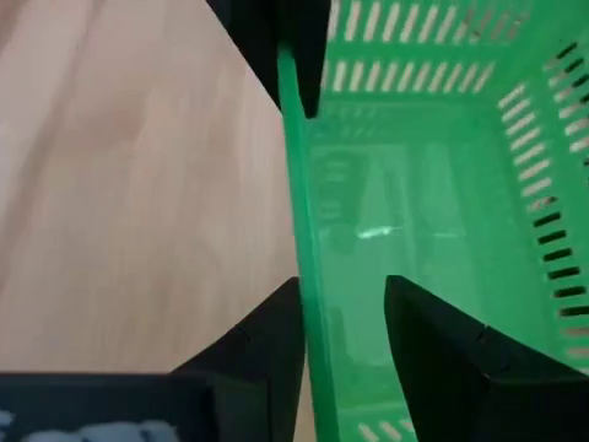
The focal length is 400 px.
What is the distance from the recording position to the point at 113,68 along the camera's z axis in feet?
0.951

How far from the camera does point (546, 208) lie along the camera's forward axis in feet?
0.579

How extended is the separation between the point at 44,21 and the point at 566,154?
1.137 feet

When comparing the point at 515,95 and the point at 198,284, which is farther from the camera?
the point at 198,284

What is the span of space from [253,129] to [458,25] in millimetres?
160

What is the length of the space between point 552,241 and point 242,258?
0.163 meters

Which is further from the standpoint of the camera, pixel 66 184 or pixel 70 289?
pixel 66 184

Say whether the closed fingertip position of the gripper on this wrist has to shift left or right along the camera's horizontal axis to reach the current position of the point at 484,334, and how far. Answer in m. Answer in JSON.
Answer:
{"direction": "right", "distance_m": 0.020}

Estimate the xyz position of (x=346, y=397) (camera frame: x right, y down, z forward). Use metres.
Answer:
(0.021, 0.069, 0.155)

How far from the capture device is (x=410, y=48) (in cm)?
18.2

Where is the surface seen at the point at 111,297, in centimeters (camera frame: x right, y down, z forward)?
(-9.7, 4.1, 21.3)

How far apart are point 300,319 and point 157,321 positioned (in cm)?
15.1

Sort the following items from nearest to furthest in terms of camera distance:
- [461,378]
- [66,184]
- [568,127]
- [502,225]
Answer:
[461,378], [568,127], [502,225], [66,184]

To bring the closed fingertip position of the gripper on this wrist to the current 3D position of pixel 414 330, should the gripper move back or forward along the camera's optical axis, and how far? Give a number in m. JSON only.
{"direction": "back", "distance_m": 0.026}

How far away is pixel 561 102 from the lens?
0.557 ft

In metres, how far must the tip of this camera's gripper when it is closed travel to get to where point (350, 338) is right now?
0.063

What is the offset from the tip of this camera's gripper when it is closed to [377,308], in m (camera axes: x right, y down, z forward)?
(0.022, 0.019, 0.062)

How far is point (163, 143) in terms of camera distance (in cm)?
26.9

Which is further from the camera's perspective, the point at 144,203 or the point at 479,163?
the point at 144,203

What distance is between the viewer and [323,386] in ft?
0.290

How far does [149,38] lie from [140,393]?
33.5 centimetres

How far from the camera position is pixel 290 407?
77 mm

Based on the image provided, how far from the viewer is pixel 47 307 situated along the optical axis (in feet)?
0.665

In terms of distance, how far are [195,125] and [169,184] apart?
5.3 cm

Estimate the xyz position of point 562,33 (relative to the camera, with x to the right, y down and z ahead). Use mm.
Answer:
(116, -81, 168)

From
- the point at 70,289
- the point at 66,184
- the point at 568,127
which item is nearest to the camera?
the point at 568,127

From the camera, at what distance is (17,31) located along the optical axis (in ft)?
0.931
